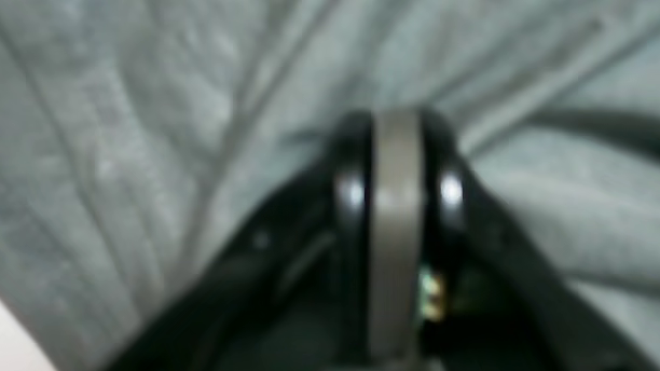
what depth is pixel (148, 27) at
Tell me briefly.
Approximately 13.0 cm.
So how far away from us is pixel (526, 181) in this picture? Answer in a sentence.
That's 11.6 cm.
Can you tell how far pixel (552, 105) is from the camera? Tell me briefly.
Close to 11.5 cm.
If I'm looking through this camera, how far away is pixel (243, 196)? Tell me briefly.
Estimated at 12.4 cm.
Distance of pixel (334, 222) from the lens? Answer in a sentence.
That's 9.6 cm.
distance camera pixel (189, 163)
Tell me briefly.
Maybe 13.0 cm.
